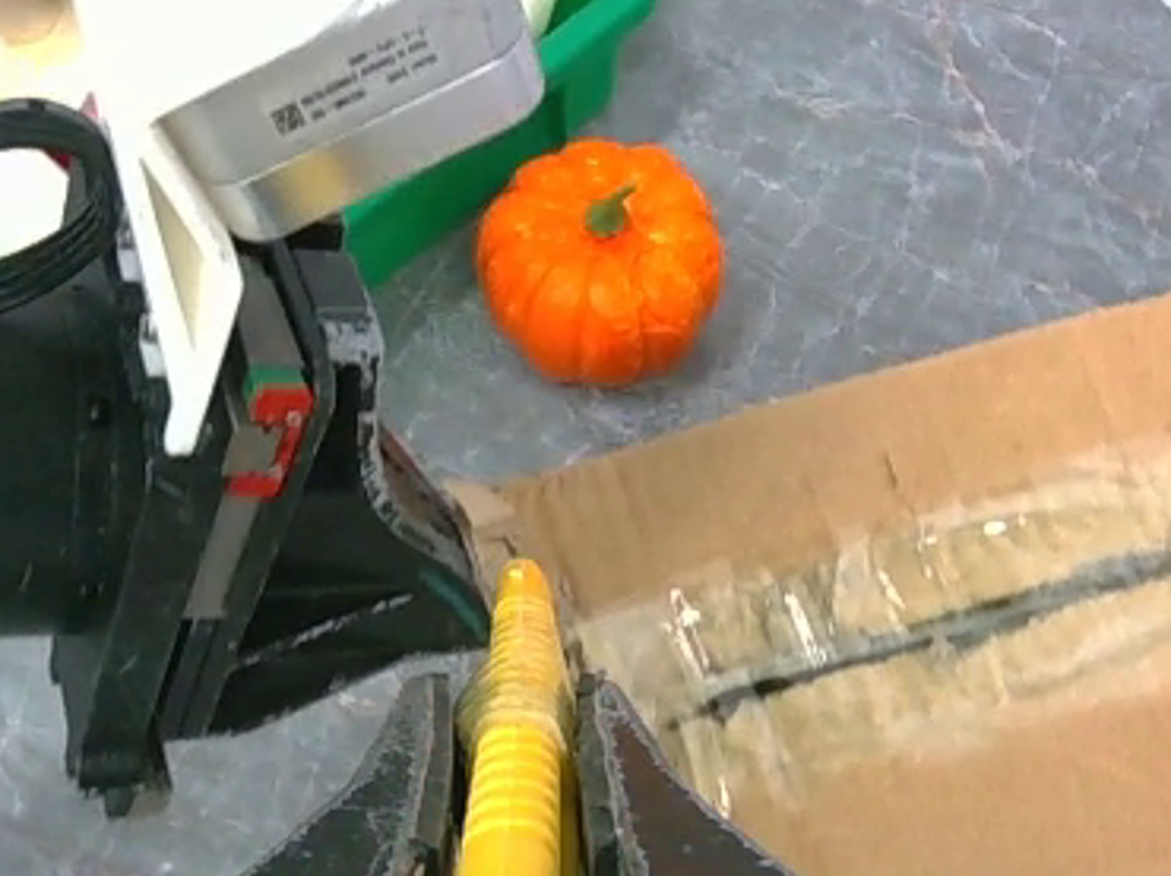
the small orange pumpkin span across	7.6 centimeters
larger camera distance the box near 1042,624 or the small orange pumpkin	the small orange pumpkin
